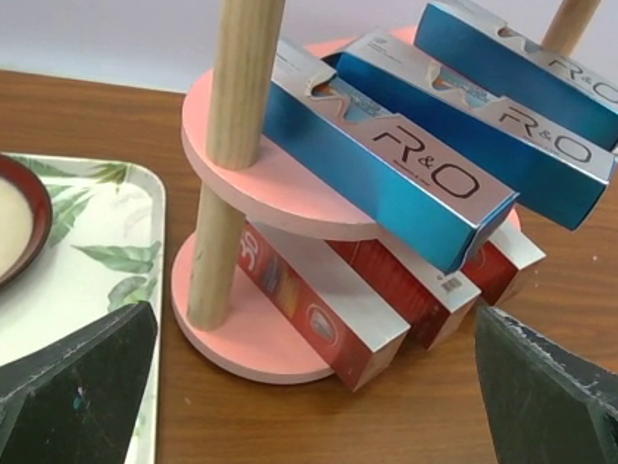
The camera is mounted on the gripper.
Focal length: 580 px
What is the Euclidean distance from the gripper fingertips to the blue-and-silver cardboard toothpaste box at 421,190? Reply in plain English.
The gap from the gripper tips to the blue-and-silver cardboard toothpaste box at 421,190 is around 15.7 centimeters.

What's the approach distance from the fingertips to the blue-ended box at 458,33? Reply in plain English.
Depth-wise, along the approach, the blue-ended box at 458,33 lies in front of the fingers by 34.6 centimeters.

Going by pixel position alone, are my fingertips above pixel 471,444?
Yes.

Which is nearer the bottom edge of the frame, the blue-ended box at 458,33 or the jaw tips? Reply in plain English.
The jaw tips are nearer the bottom of the frame than the blue-ended box at 458,33.

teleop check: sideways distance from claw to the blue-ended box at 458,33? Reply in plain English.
Measured sideways from the fingers, the position of the blue-ended box at 458,33 is 10.3 centimeters right.

